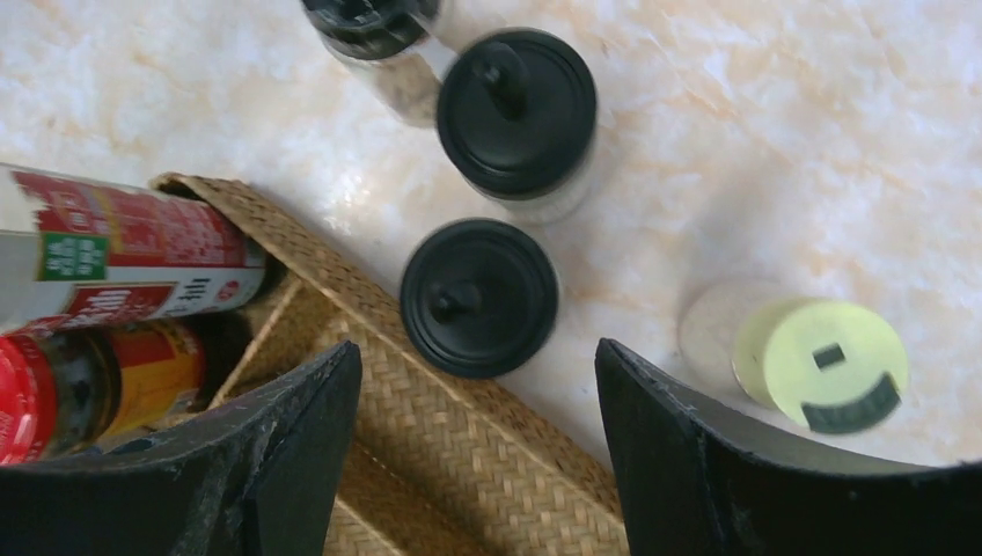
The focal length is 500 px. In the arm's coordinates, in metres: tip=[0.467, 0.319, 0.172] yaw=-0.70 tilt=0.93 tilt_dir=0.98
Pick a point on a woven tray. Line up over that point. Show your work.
Woven tray: at (468, 481)
Spot straight below the gripper: (494, 341)
Gap right in the image ~ -0.030 m
Gap up in the image ~ -0.092 m
Image right, in the arm's axes = (cos(yaw), sin(yaw)) = (cos(-0.70), sin(-0.70)) = (0.765, -0.644)
Image up, in the arm's axes = (-sin(yaw), cos(yaw)) = (0.644, 0.765)
Move = gap right * image right + gap up * image up = -0.030 * (0.765, -0.644) + (-0.092) * (0.644, 0.765) = (-0.082, -0.051) m
Goal = tip + move = (0.467, 0.319) + (-0.082, -0.051) = (0.385, 0.268) m
Distance to move = sqrt((-0.082)**2 + (-0.051)**2) = 0.097 m
Already lined up (within 0.02 m)? 0.097 >= 0.02, so no
